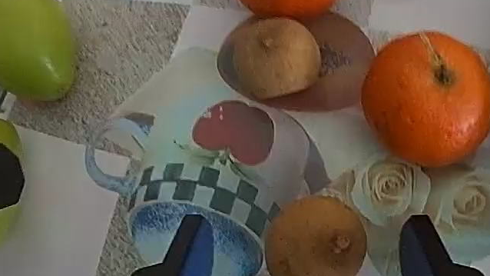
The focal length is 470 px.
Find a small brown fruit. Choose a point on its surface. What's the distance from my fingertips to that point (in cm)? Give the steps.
Where the fingertips would meet: at (305, 236), depth ≈ 12.9 cm
Small brown fruit: at (316, 244), depth ≈ 11.0 cm
Ahead = object depth - fingertip depth = 11.0 - 12.9 = -1.9 cm
Right of the fingertips ≈ 0.3 cm
Down from the fingertips ≈ -0.3 cm
Straight-line distance = sqrt(ahead^2 + right^2 + down^2) = sqrt((-1.9)^2 + 0.3^2 + (-0.3)^2) = 1.9 cm
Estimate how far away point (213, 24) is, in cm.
16.8
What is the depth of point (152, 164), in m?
0.15
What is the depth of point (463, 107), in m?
0.11
